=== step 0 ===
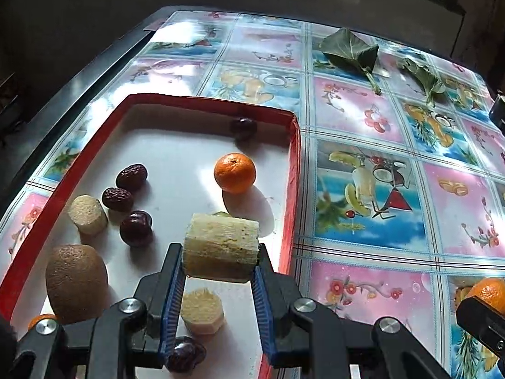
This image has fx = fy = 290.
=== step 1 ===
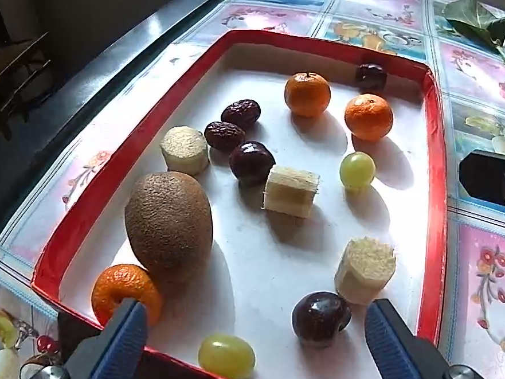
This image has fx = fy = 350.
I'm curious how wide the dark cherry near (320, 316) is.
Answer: roughly 28 mm
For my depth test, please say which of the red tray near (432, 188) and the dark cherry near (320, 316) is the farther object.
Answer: the red tray
